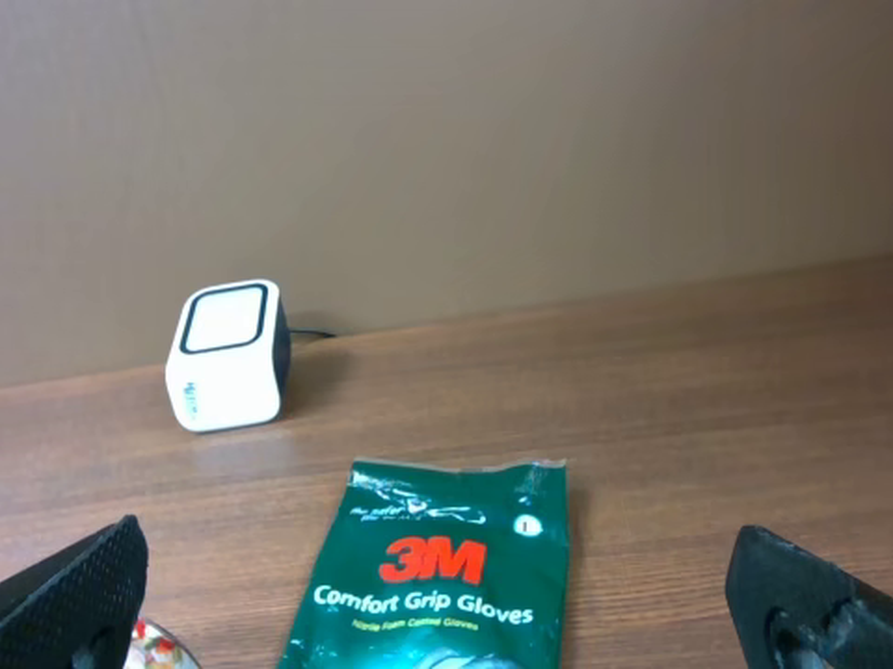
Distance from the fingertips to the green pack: 223 mm.
